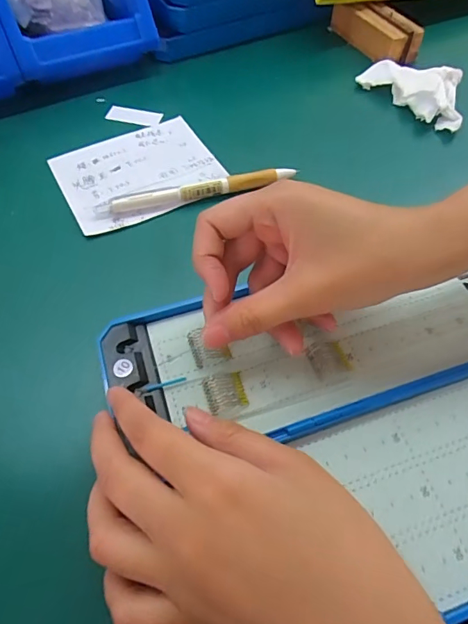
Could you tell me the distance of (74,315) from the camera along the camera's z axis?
275 mm

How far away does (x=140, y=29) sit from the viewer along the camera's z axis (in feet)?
1.229

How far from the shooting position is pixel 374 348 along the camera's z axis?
0.845 feet

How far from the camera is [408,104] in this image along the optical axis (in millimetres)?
377

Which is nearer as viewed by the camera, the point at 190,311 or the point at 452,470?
the point at 452,470

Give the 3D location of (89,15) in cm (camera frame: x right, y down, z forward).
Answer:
(-13.3, -27.4, 38.7)

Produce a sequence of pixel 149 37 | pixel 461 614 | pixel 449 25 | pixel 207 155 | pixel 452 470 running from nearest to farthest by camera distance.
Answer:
pixel 461 614
pixel 452 470
pixel 207 155
pixel 149 37
pixel 449 25

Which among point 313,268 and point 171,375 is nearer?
point 313,268

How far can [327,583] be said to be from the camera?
156 millimetres

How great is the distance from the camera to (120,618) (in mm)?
173

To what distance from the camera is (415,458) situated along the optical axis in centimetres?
22.6

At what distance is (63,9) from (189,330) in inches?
13.07

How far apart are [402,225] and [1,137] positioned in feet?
1.063

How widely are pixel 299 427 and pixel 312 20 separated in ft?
1.424

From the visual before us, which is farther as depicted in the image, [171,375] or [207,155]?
[207,155]

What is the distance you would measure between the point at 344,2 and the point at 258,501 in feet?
1.504

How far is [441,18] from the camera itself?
1.523ft

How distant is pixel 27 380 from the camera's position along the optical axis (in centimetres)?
25.2

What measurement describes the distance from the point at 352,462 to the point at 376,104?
1.063 feet

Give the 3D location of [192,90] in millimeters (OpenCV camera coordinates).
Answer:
(-42, -222, 427)

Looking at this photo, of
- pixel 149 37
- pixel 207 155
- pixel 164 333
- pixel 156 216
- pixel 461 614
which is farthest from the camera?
pixel 149 37

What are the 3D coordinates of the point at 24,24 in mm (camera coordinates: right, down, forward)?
(-187, -258, 375)

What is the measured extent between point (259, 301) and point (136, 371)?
0.077m
